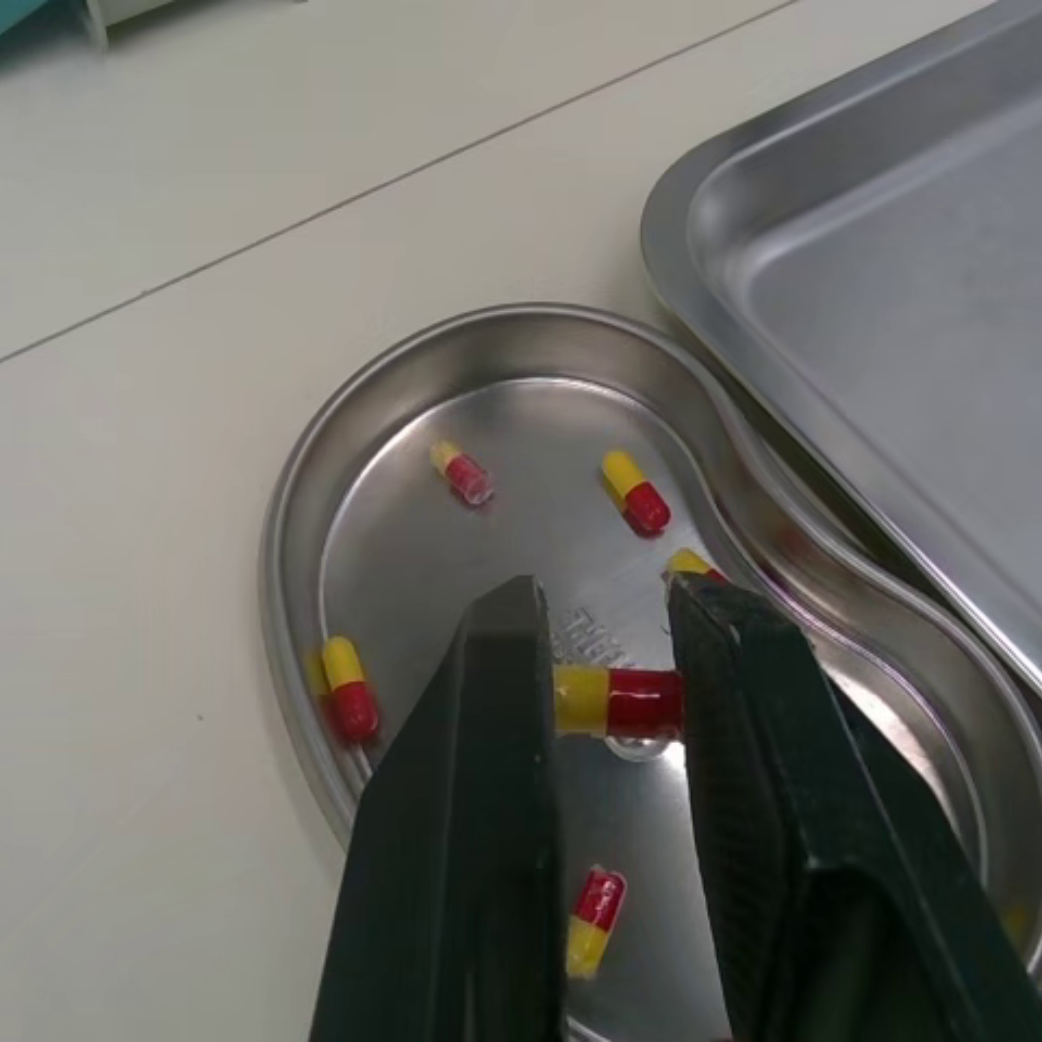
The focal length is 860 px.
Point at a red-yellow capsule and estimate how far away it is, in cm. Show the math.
Location: (352, 700)
Endpoints: (335, 636), (362, 741)
Span in pixels = √((362 - 335)² + (741 - 636)²) = 108 px
Real span ≈ 2.4 cm
Distance = focal length · real span / span in pixels = 860 · 2.4 / 108 = 19.1 cm
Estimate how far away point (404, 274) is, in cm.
25.3
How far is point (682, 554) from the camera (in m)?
0.197
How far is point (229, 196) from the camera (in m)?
0.282
